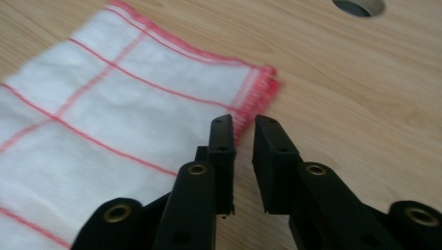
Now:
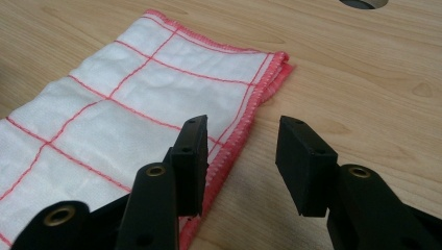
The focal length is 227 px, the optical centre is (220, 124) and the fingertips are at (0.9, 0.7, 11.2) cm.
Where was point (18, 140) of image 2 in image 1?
out of view
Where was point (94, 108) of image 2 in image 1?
[32, 136]
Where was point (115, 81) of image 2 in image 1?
[64, 95]
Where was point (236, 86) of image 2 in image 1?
[214, 109]
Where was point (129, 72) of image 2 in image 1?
[84, 83]
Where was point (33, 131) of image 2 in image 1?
out of view
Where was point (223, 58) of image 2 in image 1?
[201, 70]
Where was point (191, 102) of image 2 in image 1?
[159, 127]
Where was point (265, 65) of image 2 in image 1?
[248, 82]
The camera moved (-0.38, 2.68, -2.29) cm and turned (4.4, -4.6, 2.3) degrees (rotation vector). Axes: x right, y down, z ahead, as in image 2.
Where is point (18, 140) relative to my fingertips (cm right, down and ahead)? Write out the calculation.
Match in image 1: out of view, so can't triangulate
Depth ≈ 12.3 cm
Right of the camera ≈ -11.1 cm
Down from the camera ≈ 0.8 cm
Offset = (right, down, depth) - fingertips = (-11.1, 0.8, 12.3) - (0.9, 0.7, 11.2) = (-12.0, 0.1, 1.1) cm
Between the fingers? no
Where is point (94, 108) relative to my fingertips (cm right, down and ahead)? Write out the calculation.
Match in image 1: (32, 136)
Lens distortion: small
With the camera's turn undone = (32, 136) rotated by (-4.4, 4.6, -2.3) degrees = (60, 159)
Disparity in y = 159 - 108 = 51 px
Pixels from centre = 159 - 124 = 35 px
Depth = (focal length × move down - pixels from centre × move ahead) / disparity = (227 × 2.68 - 35 × (-2.29)) / 51 = (608.36 - (-80.15)) / 51 = 688.51 / 51 = 13.5 cm
Right of the camera = (x - centre x) × depth / focal length = (94 - 220) × 13.5 / 227 = -7.5 cm
Down from the camera = (y - centre y) × depth / focal length = (108 - 124) × 13.5 / 227 = -1.0 cm
Offset = (right, down, depth) - fingertips = (-7.5, -1.0, 13.5) - (0.9, 0.7, 11.2) = (-8.4, -1.7, 2.3) cm
Between the fingers? no
